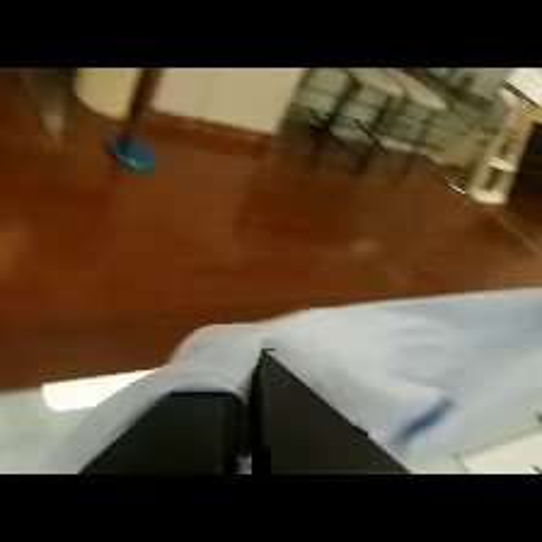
What's the straight distance from the spot at pixel (x=451, y=158) over to the spot at pixel (x=487, y=194) (metres)?

0.4 m.

What depth would a depth sensor at the camera report for the spot at pixel (x=451, y=158)?
(a) 6.3 m
(b) 4.1 m

b

How far off is the spot at pixel (x=487, y=194) from whoever took this picture?
(a) 4.0 m
(b) 8.0 m
(c) 11.3 m
(d) 5.7 m

a

